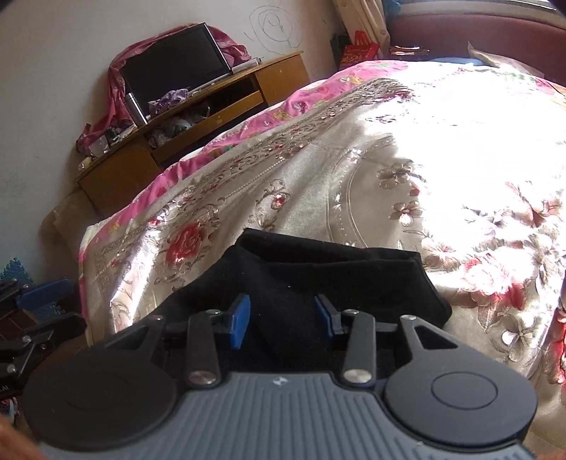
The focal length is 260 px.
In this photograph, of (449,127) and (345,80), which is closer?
(449,127)

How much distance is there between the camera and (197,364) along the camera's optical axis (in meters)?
0.060

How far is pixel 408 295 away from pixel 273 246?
0.117 meters

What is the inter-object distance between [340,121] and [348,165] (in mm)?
177

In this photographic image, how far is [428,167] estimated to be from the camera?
32.0 cm

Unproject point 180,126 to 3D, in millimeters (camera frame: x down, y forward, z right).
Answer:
(-516, 1081, -455)

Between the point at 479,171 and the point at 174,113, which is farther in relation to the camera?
the point at 174,113

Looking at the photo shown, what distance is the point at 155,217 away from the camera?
50.2 centimetres

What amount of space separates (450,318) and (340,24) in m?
2.680

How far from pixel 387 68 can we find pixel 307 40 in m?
1.324

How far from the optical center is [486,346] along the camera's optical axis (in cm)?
14.5

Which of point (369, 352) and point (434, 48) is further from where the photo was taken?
point (434, 48)

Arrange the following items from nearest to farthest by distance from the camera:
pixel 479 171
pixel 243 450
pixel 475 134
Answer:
1. pixel 243 450
2. pixel 479 171
3. pixel 475 134

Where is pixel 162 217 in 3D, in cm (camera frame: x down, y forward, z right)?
(-4.4, 51.0, -24.3)

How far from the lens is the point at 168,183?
0.651m

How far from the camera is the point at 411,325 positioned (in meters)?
0.078

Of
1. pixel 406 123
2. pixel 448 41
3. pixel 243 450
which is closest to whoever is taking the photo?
pixel 243 450

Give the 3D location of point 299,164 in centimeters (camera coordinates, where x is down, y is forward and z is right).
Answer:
(-12.7, 43.6, 3.5)

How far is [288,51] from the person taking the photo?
1.711m

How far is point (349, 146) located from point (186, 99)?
3.448 feet

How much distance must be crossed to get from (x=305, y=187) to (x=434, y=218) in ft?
0.638

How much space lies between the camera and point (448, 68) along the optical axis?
0.690 metres

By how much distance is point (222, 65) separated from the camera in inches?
53.08
